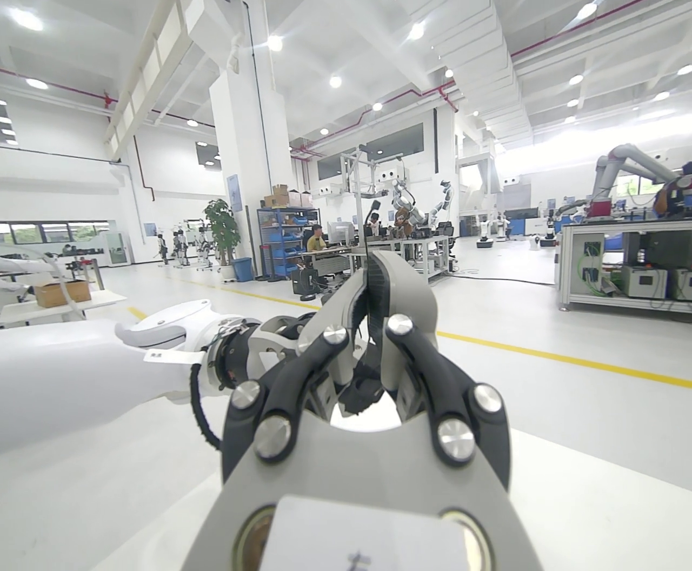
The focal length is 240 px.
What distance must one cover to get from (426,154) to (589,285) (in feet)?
17.475

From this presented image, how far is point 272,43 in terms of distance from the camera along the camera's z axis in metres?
4.594

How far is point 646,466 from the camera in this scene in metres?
0.982

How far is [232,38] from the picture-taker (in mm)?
4098

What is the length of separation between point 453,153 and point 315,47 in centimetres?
389.7

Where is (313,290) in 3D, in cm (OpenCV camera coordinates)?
(-87.8, 37.5, 395.5)

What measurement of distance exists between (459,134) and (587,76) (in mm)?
2706

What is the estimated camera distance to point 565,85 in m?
5.450

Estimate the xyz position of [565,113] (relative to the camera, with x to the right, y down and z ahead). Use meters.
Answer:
(5.059, -3.903, 6.128)

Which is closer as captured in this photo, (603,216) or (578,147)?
(603,216)

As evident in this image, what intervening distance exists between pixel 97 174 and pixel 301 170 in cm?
526.0

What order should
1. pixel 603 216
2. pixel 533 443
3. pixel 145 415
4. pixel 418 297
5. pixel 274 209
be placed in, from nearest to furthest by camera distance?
pixel 418 297
pixel 533 443
pixel 145 415
pixel 603 216
pixel 274 209

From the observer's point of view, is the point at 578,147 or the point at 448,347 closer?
the point at 448,347

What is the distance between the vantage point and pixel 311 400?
7.3cm

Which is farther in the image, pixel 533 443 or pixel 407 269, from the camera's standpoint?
pixel 533 443

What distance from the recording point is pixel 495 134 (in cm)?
667.5

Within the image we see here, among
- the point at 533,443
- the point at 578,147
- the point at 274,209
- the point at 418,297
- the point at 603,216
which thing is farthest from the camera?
the point at 578,147

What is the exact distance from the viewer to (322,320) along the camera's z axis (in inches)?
3.71

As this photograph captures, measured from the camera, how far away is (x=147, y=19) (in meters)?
4.261

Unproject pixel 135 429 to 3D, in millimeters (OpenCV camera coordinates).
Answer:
(-1328, 928, 1379)

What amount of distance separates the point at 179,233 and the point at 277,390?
28.897 ft

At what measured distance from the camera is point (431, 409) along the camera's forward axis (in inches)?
2.56

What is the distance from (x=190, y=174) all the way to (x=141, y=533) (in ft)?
30.240
